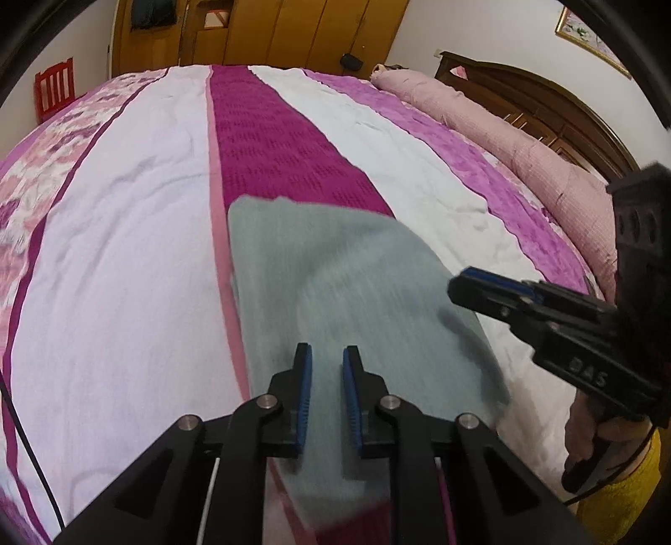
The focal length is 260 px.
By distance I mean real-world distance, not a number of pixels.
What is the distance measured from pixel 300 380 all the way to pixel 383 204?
0.245m

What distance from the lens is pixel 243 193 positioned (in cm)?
23.0

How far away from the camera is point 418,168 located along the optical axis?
0.393 metres

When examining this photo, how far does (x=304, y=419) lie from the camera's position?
2.96 inches

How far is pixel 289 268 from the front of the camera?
146 mm

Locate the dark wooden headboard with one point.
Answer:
[544,97]

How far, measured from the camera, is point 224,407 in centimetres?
12.5

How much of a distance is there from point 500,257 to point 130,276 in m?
0.430

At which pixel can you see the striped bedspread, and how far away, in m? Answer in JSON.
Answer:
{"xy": [126, 252], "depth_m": 0.159}

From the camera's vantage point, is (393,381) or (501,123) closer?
(393,381)

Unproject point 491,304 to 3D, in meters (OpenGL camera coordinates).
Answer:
(0.094, -0.010, -0.122)

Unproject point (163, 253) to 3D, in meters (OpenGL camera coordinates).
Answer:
(-0.124, 0.025, -0.169)

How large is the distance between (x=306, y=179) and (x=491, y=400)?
10.85 inches

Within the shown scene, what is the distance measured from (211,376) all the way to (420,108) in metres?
1.317

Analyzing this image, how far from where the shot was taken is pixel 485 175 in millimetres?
547

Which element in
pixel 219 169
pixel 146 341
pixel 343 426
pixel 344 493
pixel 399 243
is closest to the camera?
pixel 344 493

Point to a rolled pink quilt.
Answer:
[524, 143]

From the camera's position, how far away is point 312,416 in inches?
4.29

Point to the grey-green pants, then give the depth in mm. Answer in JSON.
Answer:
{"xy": [343, 285], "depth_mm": 154}

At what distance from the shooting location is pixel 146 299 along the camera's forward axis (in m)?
0.146

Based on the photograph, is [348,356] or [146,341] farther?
[146,341]
